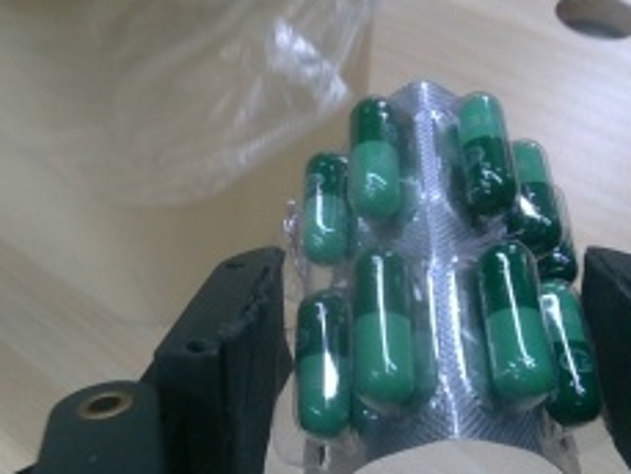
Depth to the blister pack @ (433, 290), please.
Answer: Approximately 9 centimeters.
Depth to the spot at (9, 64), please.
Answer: Approximately 13 centimeters.
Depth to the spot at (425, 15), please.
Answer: Approximately 34 centimeters.
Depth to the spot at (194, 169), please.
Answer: Approximately 16 centimeters.
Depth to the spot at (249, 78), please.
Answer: Approximately 16 centimeters.
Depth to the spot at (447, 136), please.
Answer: Approximately 10 centimeters.
